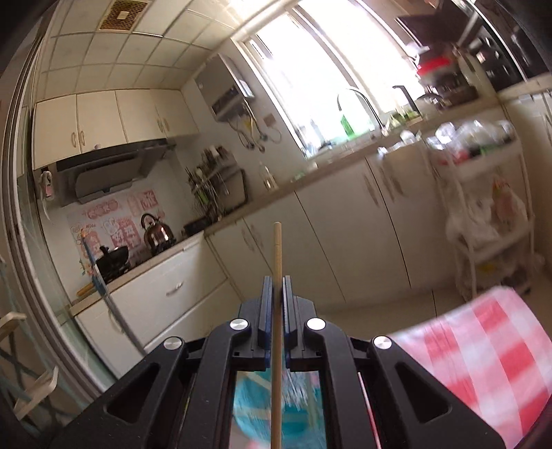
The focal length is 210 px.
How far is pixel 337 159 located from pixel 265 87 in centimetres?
106.4

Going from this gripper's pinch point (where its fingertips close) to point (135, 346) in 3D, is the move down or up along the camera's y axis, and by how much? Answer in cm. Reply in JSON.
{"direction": "down", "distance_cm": 43.1}

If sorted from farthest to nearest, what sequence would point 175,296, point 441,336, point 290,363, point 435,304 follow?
point 175,296
point 435,304
point 441,336
point 290,363

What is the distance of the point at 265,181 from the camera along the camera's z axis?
162.6cm

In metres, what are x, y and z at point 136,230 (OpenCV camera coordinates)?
(-1.226, -0.008, 1.548)

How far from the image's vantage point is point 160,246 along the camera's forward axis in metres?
1.413

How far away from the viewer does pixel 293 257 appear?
1.186 m

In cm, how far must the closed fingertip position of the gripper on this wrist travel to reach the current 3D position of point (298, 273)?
110.8

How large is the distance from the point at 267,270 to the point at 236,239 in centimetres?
28.4

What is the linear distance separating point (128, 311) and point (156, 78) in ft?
6.627

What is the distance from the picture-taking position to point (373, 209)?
2.886 ft

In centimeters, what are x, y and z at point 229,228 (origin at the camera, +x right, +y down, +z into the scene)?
(-30.5, -2.1, 133.6)

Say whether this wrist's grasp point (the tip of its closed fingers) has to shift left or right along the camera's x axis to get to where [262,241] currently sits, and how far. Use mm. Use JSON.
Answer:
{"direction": "left", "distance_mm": 89}

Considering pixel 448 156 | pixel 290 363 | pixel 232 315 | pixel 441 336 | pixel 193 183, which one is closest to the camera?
pixel 290 363

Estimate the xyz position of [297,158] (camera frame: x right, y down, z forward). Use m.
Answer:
(0.149, -0.555, 1.535)

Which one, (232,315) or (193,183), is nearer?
(232,315)

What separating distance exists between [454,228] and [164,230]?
174.2cm

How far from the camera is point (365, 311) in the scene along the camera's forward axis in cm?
106.2

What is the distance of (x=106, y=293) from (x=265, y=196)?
0.908m

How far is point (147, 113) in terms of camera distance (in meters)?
1.424

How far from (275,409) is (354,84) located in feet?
5.607

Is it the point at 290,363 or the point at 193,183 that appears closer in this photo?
the point at 290,363

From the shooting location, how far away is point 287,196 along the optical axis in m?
1.066

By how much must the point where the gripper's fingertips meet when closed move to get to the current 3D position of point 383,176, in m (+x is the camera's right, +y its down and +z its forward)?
(0.452, -0.273, 0.679)

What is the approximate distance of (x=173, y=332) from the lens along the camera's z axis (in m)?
1.044

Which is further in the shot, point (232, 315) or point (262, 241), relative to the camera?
point (232, 315)

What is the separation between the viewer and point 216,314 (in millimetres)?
1331
